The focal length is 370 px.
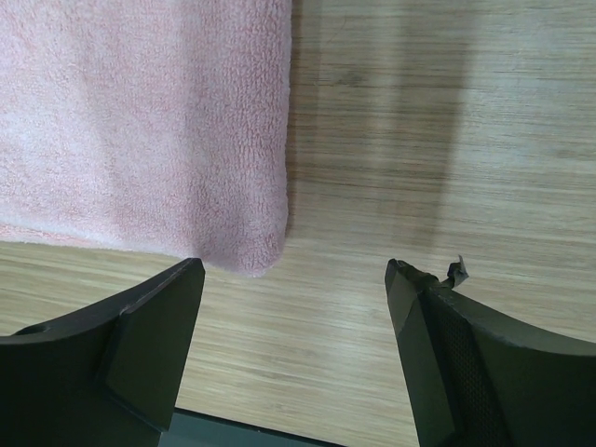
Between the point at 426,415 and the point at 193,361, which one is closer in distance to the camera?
the point at 426,415

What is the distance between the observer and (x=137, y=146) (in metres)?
0.152

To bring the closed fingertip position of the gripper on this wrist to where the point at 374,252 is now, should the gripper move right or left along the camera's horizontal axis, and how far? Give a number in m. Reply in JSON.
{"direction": "right", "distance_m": 0.038}

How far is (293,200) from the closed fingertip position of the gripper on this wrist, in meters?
0.032

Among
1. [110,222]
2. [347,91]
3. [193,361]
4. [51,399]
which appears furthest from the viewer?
[193,361]

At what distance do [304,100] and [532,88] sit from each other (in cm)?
7.9

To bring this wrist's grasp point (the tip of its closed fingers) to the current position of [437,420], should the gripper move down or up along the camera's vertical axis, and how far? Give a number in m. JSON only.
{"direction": "down", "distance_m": 0.035}

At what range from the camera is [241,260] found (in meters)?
0.167

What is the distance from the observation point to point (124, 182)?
161 millimetres

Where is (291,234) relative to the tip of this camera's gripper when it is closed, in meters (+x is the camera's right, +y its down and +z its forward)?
(-0.001, -0.013, 0.025)

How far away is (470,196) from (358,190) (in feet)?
0.147

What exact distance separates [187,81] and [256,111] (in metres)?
0.028

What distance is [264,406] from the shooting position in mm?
254

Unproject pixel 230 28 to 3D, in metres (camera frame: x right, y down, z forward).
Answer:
(-0.024, -0.067, 0.124)

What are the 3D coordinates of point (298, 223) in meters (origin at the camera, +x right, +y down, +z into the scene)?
(0.000, 0.000, 0.170)

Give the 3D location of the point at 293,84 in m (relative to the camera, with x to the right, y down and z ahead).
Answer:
(-0.002, -0.053, 0.139)

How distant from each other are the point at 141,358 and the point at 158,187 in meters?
0.085

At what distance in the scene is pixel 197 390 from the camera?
0.864 feet

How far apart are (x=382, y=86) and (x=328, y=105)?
0.070 ft

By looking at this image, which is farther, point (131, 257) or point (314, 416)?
point (314, 416)

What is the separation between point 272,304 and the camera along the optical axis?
20.2cm

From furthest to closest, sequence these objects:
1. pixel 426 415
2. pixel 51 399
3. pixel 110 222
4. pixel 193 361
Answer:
pixel 193 361, pixel 110 222, pixel 426 415, pixel 51 399

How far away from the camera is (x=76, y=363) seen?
67 millimetres

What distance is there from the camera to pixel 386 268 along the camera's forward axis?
172 mm

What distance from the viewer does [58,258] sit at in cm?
22.4

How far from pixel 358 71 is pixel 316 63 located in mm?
16

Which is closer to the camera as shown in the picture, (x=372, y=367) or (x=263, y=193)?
(x=263, y=193)
